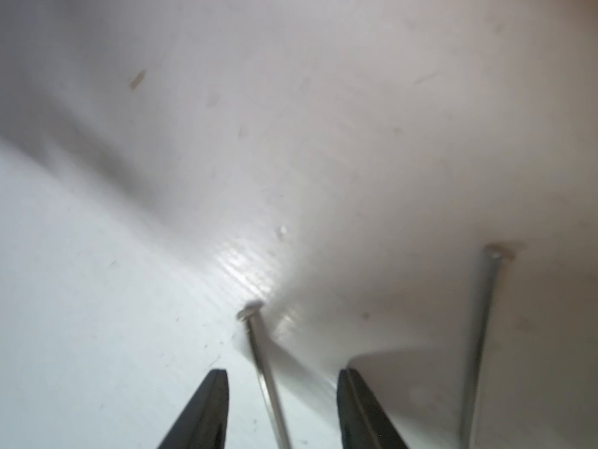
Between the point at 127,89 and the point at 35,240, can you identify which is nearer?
the point at 127,89

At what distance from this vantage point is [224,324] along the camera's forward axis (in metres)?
0.10

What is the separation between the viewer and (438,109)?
2.76 inches

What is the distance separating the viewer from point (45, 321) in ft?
0.39

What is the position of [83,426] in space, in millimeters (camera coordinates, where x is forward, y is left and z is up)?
(129, 99, -86)

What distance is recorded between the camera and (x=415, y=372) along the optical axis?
0.09m

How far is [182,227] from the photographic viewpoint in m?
0.09

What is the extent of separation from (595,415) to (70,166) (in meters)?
0.17

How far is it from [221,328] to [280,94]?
7.2 cm

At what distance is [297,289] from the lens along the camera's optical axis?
0.09 metres

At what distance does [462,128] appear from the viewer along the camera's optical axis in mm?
70

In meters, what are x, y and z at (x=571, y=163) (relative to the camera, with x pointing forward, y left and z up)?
(0.067, -0.059, 0.013)

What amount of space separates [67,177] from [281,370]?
10.0cm

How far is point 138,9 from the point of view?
3.17 inches

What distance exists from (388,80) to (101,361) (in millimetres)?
142

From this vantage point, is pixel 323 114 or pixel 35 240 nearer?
pixel 323 114

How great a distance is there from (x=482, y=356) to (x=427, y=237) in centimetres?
3.3

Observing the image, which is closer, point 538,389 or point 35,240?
point 538,389

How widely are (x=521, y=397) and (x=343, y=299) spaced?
0.166ft

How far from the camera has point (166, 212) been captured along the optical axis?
93 millimetres

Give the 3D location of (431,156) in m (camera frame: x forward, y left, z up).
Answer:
(0.073, -0.032, 0.015)
